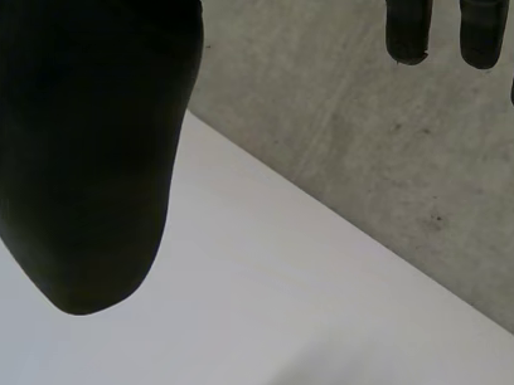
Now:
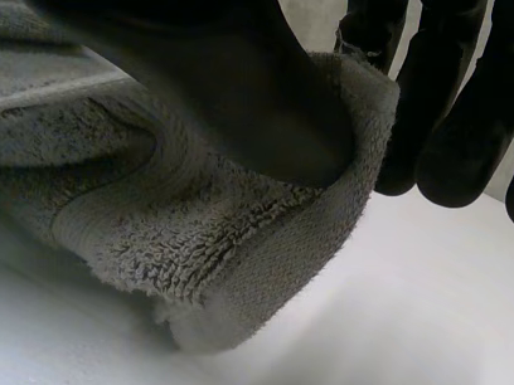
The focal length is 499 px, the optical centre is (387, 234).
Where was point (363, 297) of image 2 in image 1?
out of view
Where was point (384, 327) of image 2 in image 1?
out of view
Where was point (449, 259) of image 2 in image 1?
out of view
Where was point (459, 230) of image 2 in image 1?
out of view
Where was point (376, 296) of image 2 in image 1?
out of view
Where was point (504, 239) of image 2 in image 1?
out of view
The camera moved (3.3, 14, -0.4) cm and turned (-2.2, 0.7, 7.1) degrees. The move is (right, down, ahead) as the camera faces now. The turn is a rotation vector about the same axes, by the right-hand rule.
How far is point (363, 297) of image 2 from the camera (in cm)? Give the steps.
In image 1: out of view, so can't triangulate
Depth: about 30.1 cm
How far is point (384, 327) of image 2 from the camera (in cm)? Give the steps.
In image 1: out of view, so can't triangulate
Depth: about 28.1 cm
